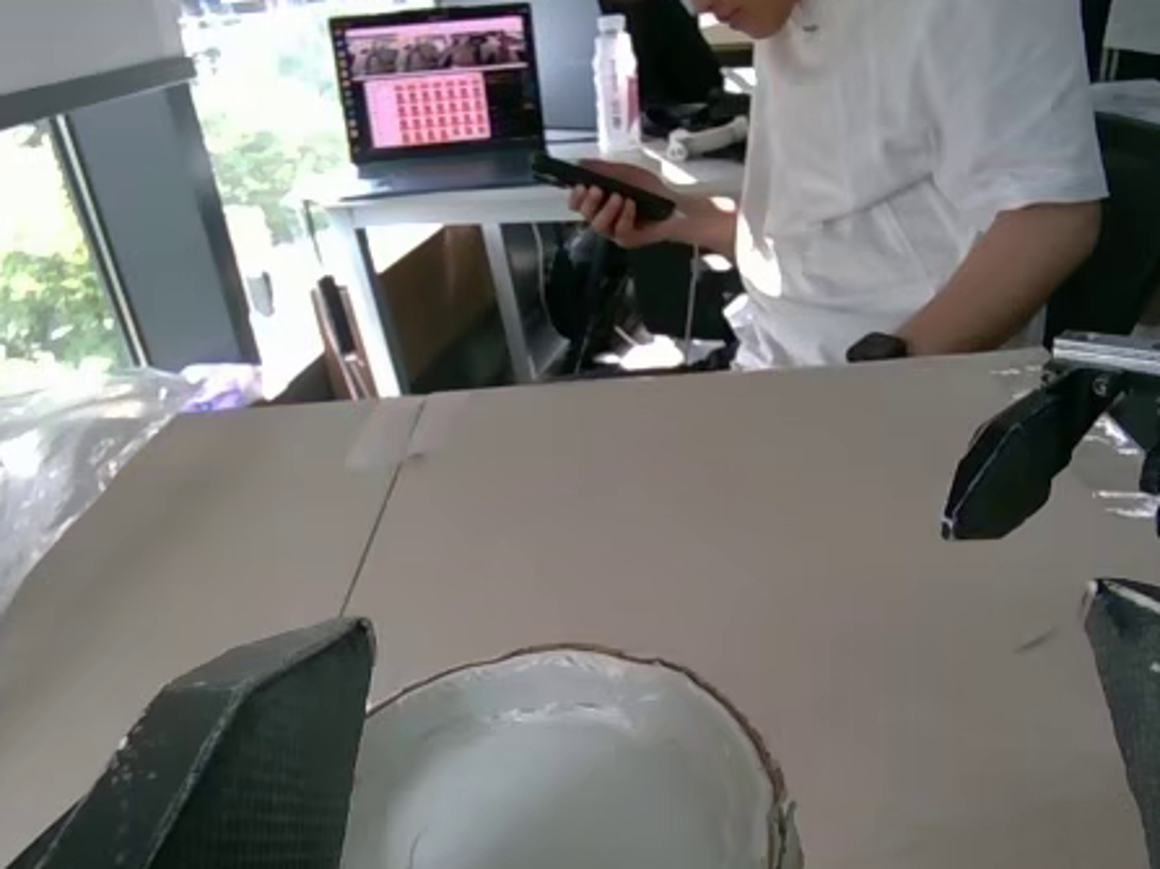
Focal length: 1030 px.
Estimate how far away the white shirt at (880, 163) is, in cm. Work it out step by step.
Physical size ≈ 33.8 cm
Endpoints: (748, 163), (1099, 163)
Apparent size = 1099 − 748 = 351 px
Depth = focal length × physical size / apparent size = 1030 × 33.8 / 351 = 99.2 cm
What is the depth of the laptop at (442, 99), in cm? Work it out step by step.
Physical size ≈ 27.1 cm
Endpoints: (346, 109), (537, 90)
Apparent size = √((537 − 346)² + (109 − 90)²) = 192 px
Depth = focal length × physical size / apparent size = 1030 × 27.1 / 192 = 145.4 cm
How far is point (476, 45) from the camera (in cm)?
143.3
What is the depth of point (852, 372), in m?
0.66
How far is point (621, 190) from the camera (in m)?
1.05
